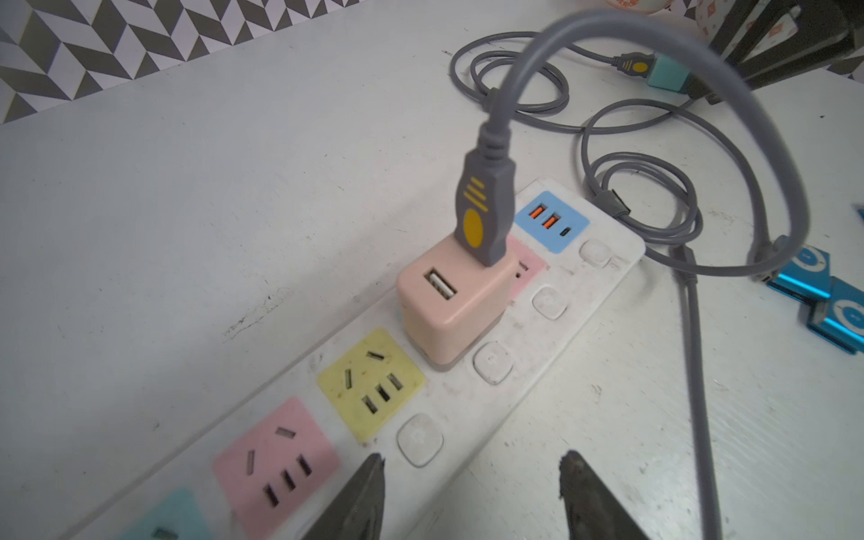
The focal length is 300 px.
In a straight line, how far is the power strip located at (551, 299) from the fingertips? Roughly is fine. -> The separation between the fingertips and the power strip located at (551, 299) measures 0.08 metres.
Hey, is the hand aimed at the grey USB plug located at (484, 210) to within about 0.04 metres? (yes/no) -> no
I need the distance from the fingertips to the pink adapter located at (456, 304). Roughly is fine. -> From the fingertips, the distance to the pink adapter located at (456, 304) comes to 0.05 metres.
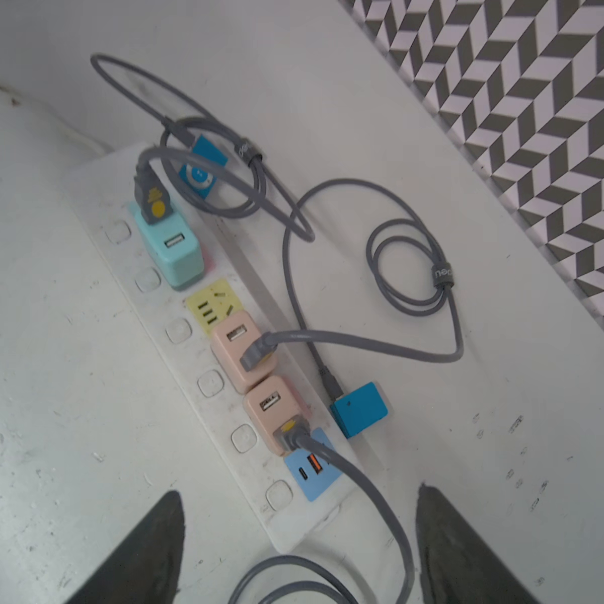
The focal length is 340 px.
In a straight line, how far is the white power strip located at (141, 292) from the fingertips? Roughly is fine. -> The separation between the fingertips and the white power strip located at (141, 292) measures 0.19 metres.
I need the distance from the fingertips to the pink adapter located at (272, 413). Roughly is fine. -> From the fingertips, the distance to the pink adapter located at (272, 413) comes to 0.13 metres.
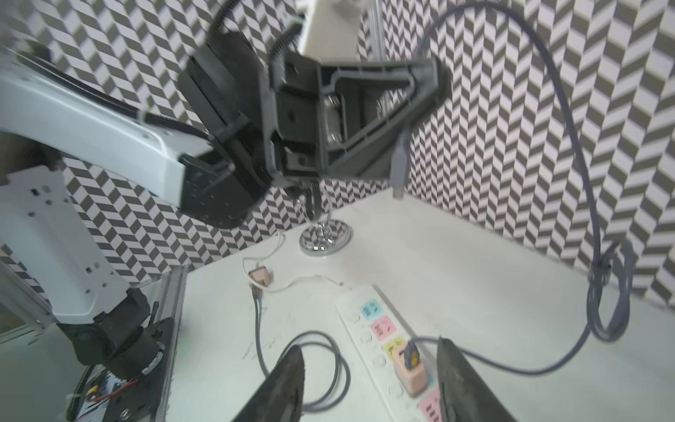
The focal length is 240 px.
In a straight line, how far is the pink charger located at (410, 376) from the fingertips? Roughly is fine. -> The separation between the fingertips and the pink charger located at (410, 376) measures 0.25 metres.
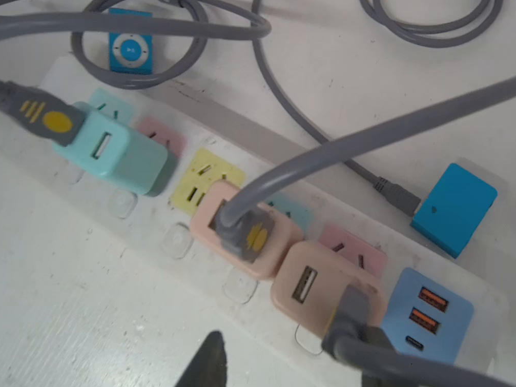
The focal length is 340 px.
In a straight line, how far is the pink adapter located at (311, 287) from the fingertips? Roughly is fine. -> The separation between the fingertips and the pink adapter located at (311, 287) measures 0.03 metres.
